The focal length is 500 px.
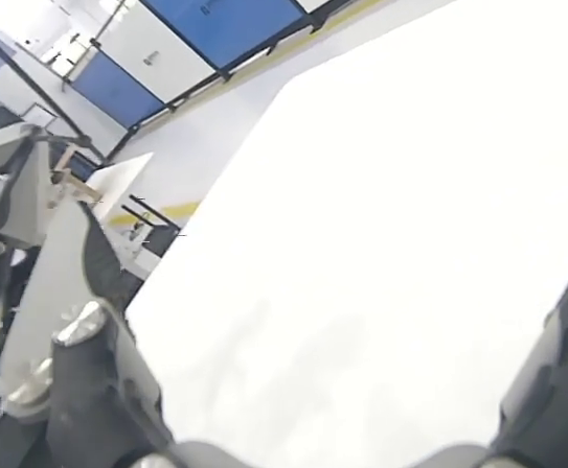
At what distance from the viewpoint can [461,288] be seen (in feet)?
0.87

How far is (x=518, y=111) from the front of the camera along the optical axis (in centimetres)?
30.8

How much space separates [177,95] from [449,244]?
4587 mm

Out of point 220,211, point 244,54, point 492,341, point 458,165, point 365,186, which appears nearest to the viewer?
point 492,341

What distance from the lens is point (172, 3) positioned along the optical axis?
3.50 m

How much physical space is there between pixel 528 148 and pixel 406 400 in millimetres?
172

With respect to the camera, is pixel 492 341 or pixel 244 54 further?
pixel 244 54

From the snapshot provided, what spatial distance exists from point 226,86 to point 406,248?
3.58 metres

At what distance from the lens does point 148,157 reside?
1.61 metres

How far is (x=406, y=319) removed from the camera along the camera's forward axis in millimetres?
286

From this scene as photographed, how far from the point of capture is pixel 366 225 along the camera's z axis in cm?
36.5

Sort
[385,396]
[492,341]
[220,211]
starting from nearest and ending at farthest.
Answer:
1. [492,341]
2. [385,396]
3. [220,211]

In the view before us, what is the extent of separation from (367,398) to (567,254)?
0.442ft

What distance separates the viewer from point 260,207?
1.726 feet

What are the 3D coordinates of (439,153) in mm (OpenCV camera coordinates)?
(124, -64, 347)

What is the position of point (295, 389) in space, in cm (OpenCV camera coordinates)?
(1.2, 10.0, 32.5)

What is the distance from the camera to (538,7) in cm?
35.7

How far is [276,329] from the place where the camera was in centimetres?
37.8

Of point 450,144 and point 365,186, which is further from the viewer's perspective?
point 365,186

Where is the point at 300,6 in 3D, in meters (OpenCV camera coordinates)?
(0.141, -1.529, 2.995)

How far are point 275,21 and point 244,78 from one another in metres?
0.48

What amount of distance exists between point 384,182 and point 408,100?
0.10m

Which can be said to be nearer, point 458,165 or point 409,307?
point 409,307
